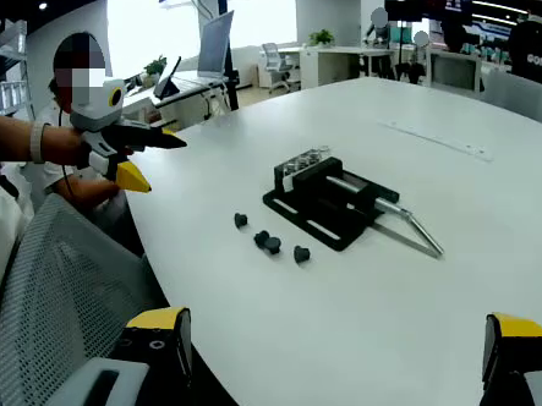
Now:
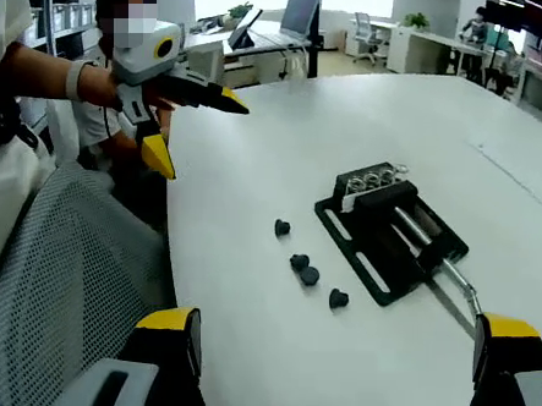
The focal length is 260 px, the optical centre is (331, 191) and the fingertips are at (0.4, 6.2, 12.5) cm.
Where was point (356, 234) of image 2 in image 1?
[301, 207]
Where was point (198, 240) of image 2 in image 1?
[172, 248]
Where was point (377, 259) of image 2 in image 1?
[324, 220]
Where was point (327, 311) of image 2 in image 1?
[294, 266]
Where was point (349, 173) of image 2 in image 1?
[283, 163]
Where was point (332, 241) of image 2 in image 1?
[284, 219]
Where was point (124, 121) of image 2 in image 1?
[95, 159]
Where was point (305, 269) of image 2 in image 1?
[267, 240]
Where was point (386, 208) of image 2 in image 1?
[319, 180]
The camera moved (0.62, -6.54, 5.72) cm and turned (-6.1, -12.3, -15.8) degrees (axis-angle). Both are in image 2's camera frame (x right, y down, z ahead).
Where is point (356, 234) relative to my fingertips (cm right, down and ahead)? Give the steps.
Match in image 1: (301, 207)
Lens distortion: small
With the camera's turn undone = (301, 207) rotated by (6.1, 12.3, 15.8) degrees = (357, 178)
Disparity in y = 178 - 234 = -56 px
Pixels from centre = 178 - 191 = -13 px
Depth = (focal length · move down - pixels from centre · move ahead) / disparity = (260 · (-6.54) - (-13) · 5.72) / (-56) = (-1700.4 - (-74.36)) / (-56) = -1626.04 / (-56) = 29.0 cm
Right of the camera = (x - centre x) · depth / focal length = (356 - 331) · 29.0 / 260 = 2.8 cm
Down from the camera = (y - centre y) · depth / focal length = (234 - 191) · 29.0 / 260 = 4.8 cm
From the fingertips = (right, down, depth) - fingertips = (2.8, 4.8, 29.0) - (0.4, 6.2, 12.5) = (2.4, -1.4, 16.5) cm
Between the fingers? no
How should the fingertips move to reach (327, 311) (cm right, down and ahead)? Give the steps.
Match in image 1: (294, 266)
Lens distortion: too large to triangulate
Depth by eye ≈ 22.7 cm
Right of the camera ≈ -0.4 cm
Down from the camera ≈ 11.3 cm
From the fingertips = (right, down, depth) - fingertips = (-0.4, 11.3, 22.7) - (0.4, 6.2, 12.5) = (-0.8, 5.1, 10.2) cm
Between the fingers? no
